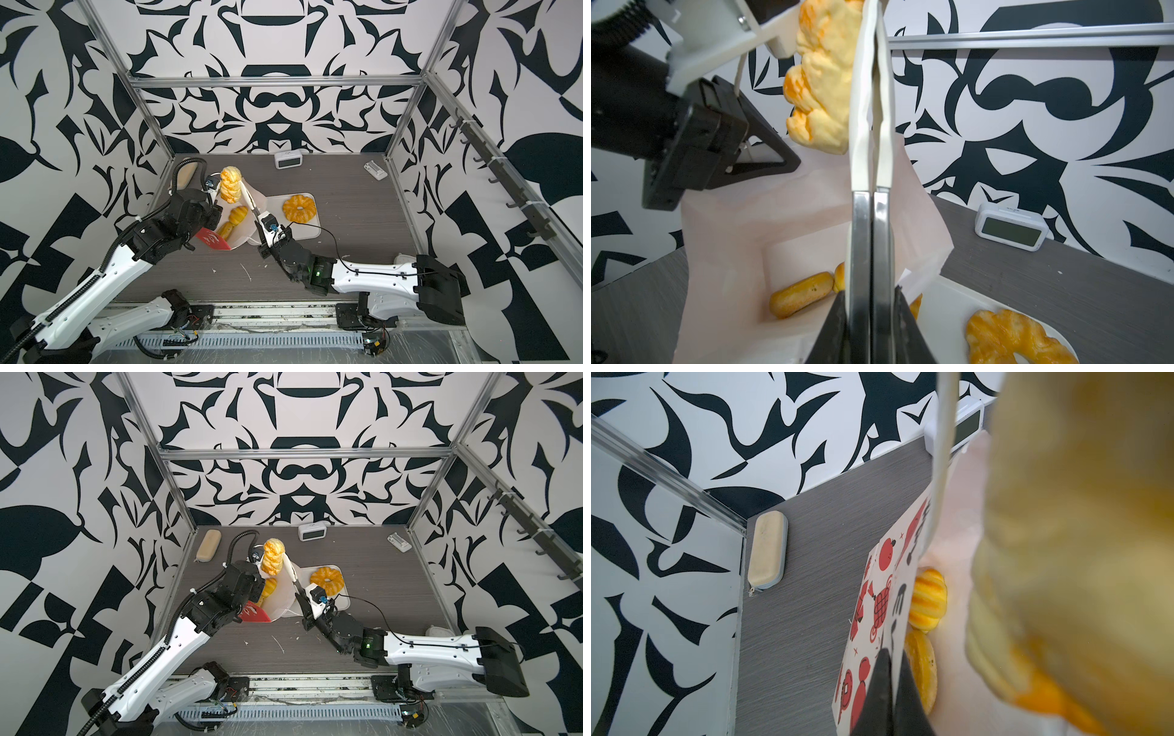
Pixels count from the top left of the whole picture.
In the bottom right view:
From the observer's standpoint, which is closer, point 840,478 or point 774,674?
point 774,674

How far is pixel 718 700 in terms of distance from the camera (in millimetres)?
413

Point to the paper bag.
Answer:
(874,599)

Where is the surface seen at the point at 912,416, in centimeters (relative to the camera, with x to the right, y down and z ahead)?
(5.9, -32.2, 54.2)

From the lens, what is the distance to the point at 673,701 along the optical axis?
1.153 ft

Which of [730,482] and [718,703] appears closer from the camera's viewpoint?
[718,703]

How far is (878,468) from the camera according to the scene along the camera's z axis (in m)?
0.55

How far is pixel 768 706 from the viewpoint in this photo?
0.36m

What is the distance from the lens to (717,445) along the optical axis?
458mm

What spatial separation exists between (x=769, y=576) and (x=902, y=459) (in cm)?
41.2

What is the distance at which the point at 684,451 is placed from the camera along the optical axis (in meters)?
0.45

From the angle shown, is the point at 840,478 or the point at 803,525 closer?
the point at 803,525

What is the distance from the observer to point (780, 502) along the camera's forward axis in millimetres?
619

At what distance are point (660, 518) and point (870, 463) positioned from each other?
48.4 centimetres

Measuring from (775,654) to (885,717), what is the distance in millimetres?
429

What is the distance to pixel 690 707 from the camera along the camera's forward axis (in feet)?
1.21

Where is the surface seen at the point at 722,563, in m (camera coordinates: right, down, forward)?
(-0.442, 0.045, 0.533)

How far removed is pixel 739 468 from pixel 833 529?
0.28m
